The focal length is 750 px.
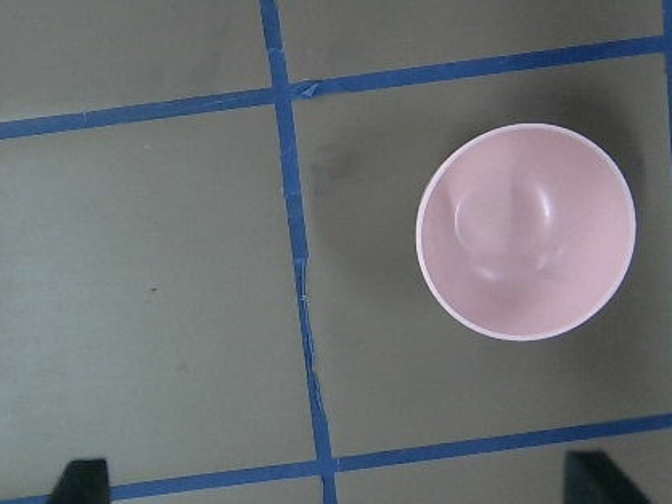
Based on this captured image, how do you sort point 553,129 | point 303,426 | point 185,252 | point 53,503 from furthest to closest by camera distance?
point 303,426, point 185,252, point 553,129, point 53,503

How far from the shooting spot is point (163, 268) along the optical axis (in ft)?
1.479

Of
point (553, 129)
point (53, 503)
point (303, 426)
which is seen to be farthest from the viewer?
point (303, 426)

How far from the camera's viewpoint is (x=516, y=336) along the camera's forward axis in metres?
0.422

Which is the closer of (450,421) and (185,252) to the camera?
(185,252)

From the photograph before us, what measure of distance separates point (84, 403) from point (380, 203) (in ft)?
0.730

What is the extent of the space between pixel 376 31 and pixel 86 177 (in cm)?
19.4

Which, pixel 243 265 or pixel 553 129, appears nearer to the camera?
pixel 553 129

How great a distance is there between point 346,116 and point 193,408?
0.673ft

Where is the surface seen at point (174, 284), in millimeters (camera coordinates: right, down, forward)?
(-99, 20, 453)

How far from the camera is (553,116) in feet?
1.502

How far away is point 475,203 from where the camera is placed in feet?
1.508

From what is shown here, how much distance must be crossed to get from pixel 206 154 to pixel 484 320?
0.187 metres

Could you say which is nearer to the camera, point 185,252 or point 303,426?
point 185,252

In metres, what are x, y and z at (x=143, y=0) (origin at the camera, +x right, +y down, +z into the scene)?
(-0.111, -0.146, 0.419)

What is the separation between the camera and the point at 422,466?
0.493 m

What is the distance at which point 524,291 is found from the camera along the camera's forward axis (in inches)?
18.02

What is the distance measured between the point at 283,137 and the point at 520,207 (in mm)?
149

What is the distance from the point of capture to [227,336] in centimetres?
46.3

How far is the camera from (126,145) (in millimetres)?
434

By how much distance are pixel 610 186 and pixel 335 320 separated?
176 millimetres

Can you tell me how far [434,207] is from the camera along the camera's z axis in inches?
17.56

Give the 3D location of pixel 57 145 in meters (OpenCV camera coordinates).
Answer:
(-0.166, -0.063, 0.430)
